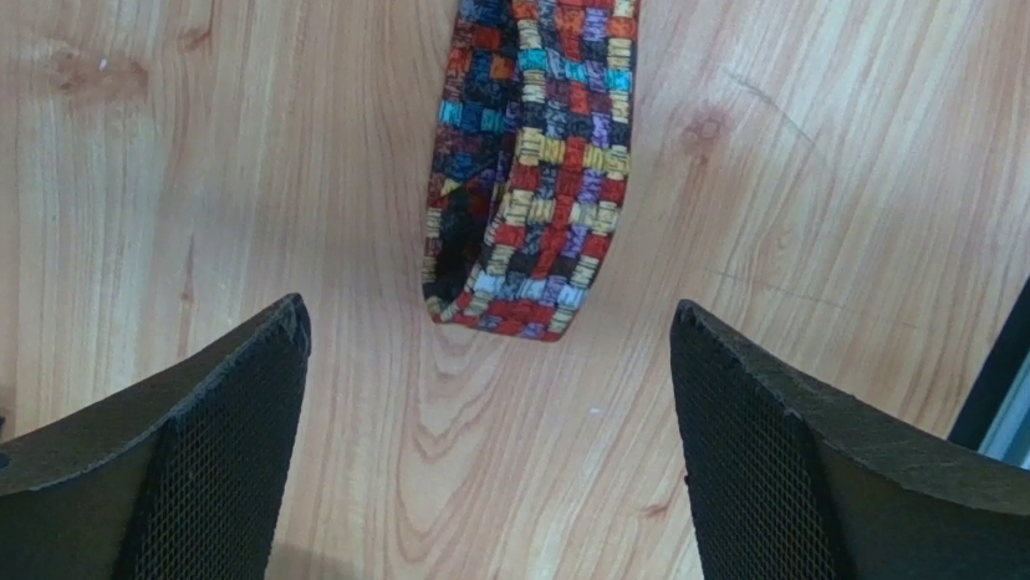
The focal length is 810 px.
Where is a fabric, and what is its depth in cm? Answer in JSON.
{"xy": [534, 120], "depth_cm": 19.2}
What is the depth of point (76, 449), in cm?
8.0
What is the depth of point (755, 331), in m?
0.25
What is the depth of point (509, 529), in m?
0.28
